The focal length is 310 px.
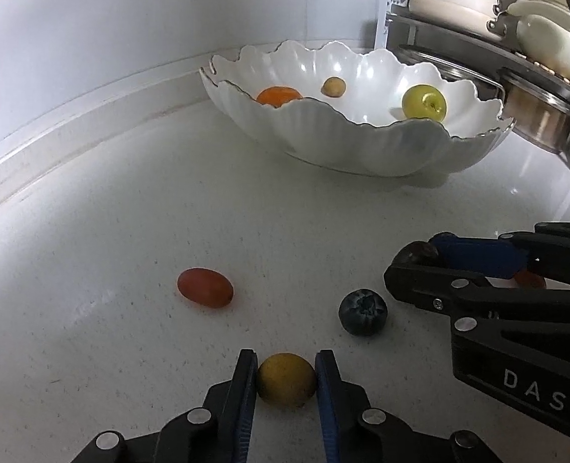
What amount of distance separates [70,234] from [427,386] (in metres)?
0.24

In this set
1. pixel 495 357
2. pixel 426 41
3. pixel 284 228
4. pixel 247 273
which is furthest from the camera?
pixel 426 41

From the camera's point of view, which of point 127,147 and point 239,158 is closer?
point 239,158

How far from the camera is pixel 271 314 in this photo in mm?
141

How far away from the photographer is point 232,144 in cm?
26.6

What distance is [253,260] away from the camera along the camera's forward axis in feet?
0.54

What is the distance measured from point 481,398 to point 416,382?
0.04 metres

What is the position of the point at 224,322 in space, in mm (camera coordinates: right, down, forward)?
(-28, 42, 137)

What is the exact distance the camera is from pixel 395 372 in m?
0.12

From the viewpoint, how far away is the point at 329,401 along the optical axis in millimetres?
78

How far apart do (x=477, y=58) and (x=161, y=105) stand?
2.019 feet

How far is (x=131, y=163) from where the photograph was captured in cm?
25.2

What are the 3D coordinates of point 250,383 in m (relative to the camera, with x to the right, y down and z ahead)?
(-0.012, 0.049, 0.090)

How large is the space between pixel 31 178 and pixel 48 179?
3.0cm

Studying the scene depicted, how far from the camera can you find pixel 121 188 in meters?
0.22

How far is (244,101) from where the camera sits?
0.18 m

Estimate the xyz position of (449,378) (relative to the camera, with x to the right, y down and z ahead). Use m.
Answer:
(0.076, 0.064, 0.114)

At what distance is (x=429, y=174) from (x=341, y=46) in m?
0.23

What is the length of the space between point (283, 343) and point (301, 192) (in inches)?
4.45

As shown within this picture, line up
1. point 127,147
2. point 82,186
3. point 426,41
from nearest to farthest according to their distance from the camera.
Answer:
point 82,186 < point 127,147 < point 426,41

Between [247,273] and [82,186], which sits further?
[82,186]

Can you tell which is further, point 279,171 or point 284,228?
point 279,171

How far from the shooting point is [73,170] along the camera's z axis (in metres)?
0.26
